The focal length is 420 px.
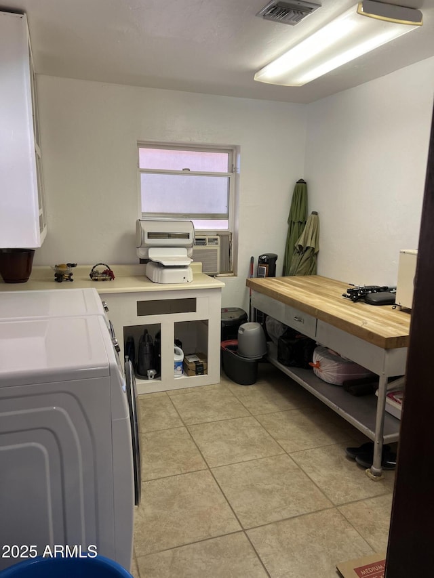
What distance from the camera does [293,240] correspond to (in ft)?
13.6

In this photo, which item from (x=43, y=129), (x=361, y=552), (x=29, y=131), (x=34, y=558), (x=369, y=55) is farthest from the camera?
(x=43, y=129)

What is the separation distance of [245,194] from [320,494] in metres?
2.72

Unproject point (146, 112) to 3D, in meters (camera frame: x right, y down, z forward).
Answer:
(-0.60, -1.52, 3.57)

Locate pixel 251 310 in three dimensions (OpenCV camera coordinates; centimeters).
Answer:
(33, 20, 389)

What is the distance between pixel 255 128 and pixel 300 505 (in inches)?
126

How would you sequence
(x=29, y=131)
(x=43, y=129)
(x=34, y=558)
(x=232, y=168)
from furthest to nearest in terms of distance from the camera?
(x=232, y=168) → (x=43, y=129) → (x=29, y=131) → (x=34, y=558)

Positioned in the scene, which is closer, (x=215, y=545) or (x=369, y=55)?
(x=215, y=545)

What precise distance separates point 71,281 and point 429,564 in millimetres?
3102

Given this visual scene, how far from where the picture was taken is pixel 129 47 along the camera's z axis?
262cm

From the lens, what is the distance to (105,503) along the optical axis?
134cm

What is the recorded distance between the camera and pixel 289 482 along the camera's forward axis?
2.25 meters

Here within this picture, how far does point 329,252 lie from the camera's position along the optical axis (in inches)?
151

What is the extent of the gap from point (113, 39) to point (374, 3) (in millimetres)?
1480

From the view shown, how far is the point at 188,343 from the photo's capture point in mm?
4027

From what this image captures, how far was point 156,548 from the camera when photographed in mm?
1802

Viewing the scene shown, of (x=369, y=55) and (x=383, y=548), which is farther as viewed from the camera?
(x=369, y=55)

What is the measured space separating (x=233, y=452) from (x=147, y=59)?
2638mm

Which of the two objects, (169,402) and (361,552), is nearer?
(361,552)

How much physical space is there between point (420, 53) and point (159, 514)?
3.09m

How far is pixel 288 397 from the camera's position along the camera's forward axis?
3.29 metres

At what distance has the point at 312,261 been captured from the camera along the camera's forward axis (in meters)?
4.00

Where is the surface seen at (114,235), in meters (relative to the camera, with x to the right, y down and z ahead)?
(-0.90, -0.47, 3.68)
